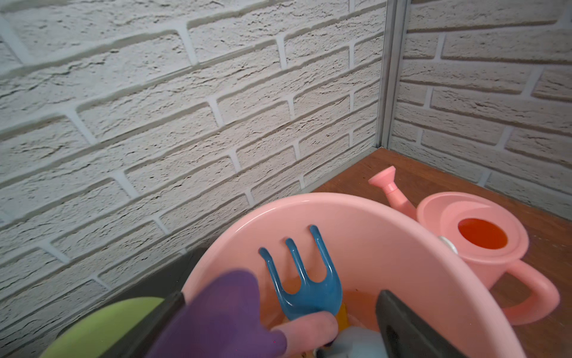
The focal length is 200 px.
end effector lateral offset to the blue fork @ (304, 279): Right 1 inch.
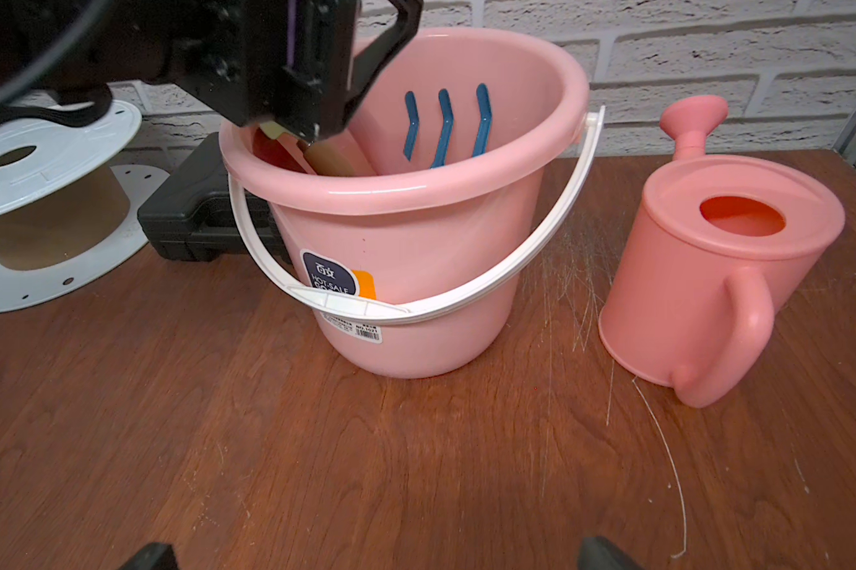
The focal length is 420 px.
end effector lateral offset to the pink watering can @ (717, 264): Right 7 inches.
